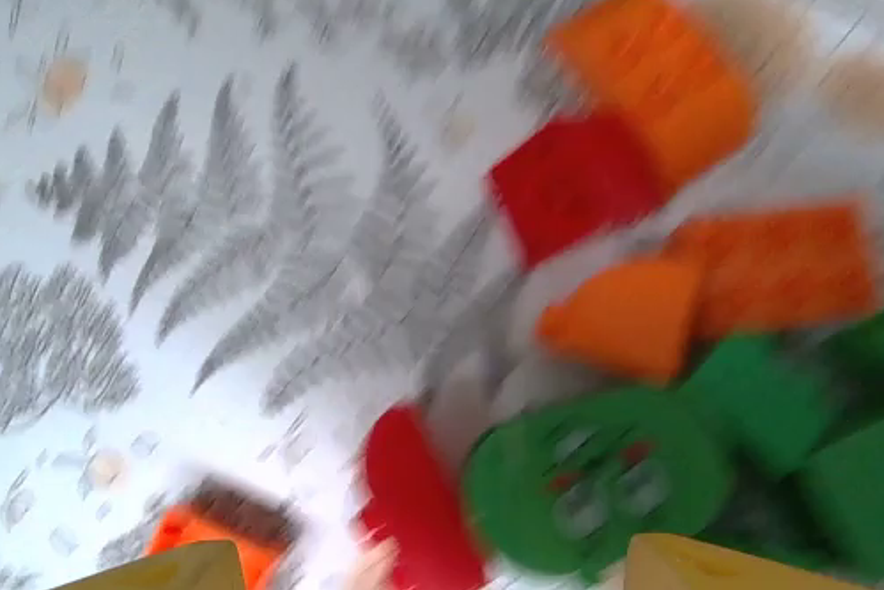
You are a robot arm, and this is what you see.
Which direction, right or left, do you sweep the orange brick near [652, 66] to get it closer to the gripper, as the camera sees it? Answer: left
Were the orange brick near [652, 66] exchanged with an item placed at the very middle of the picture, in which direction, left or right, would the item be carried? Answer: right
